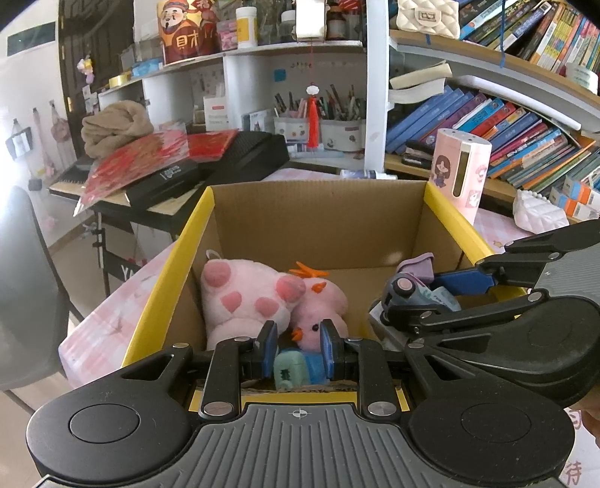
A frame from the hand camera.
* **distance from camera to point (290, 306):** 22.5 centimeters.
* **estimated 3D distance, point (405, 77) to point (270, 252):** 46.9 centimeters.
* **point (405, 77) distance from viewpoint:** 46.4 centimeters.
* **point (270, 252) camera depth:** 32.2 centimeters.
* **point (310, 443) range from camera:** 5.0 centimeters.
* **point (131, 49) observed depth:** 66.1 centimeters.
